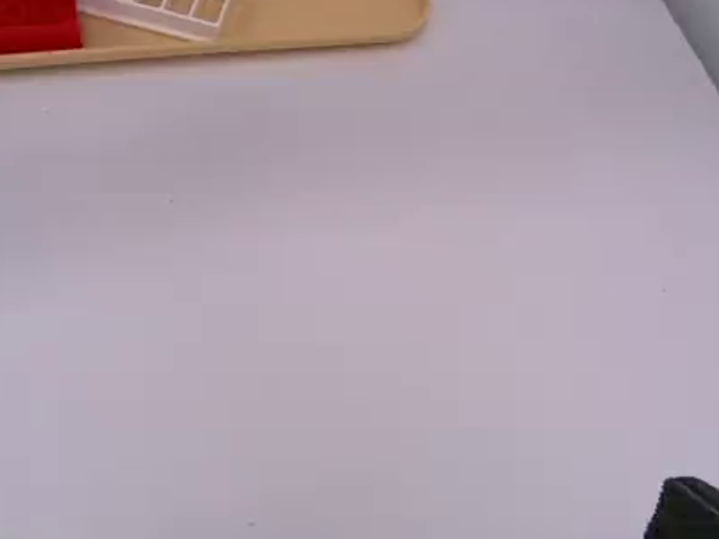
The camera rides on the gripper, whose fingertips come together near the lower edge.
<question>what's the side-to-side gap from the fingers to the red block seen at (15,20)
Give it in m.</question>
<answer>0.154 m to the left, roughly.</answer>
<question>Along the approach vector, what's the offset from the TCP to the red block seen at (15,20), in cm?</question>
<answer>29.7 cm more.</answer>
